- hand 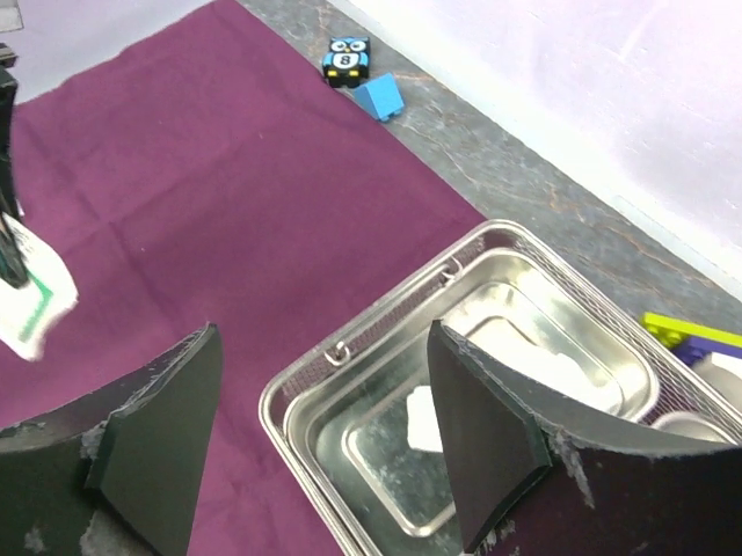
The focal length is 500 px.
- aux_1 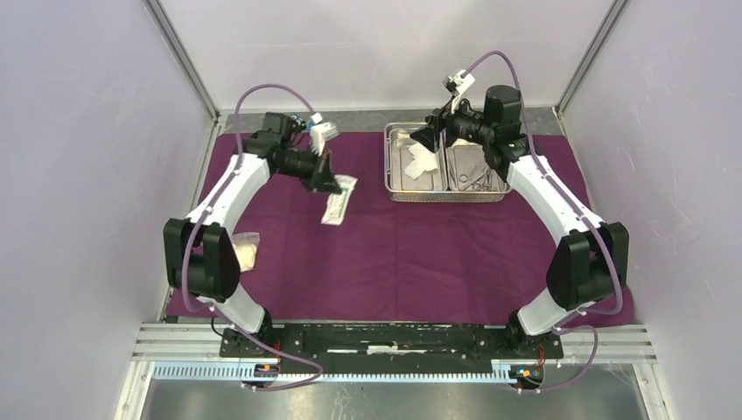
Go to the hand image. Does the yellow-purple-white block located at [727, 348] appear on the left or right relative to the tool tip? right
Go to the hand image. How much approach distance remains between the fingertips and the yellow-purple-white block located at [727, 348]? 11.1 centimeters
